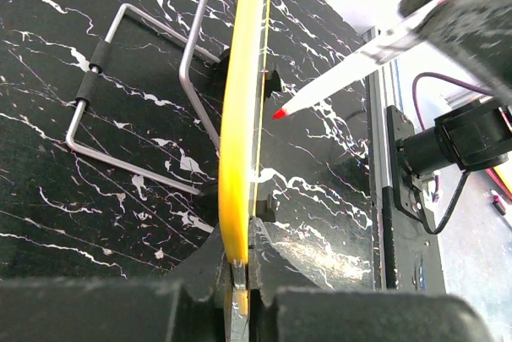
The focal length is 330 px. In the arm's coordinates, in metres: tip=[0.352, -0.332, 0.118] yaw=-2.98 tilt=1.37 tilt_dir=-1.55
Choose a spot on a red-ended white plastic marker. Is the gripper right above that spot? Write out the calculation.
Red-ended white plastic marker: at (396, 41)
Spot straight below the gripper: (150, 268)
Gap right in the picture ≈ 0.005 m
Gap up in the picture ≈ 0.042 m
Picture right, in the arm's axes = (cos(yaw), sin(yaw)) = (cos(-2.98), sin(-2.98)) = (-0.987, -0.161)
Picture up, in the arm's axes = (-sin(yaw), cos(yaw)) = (0.161, -0.987)
Move = gap right × picture right + gap up × picture up = 0.005 × (-0.987, -0.161) + 0.042 × (0.161, -0.987) = (0.002, -0.042) m
Goal = tip + move = (0.352, -0.332) + (0.002, -0.042) = (0.354, -0.374) m
Length of the move = √(0.002² + (-0.042)²) = 0.042 m
Lined up (within 0.02 m)? 0.042 ≥ 0.02, so no
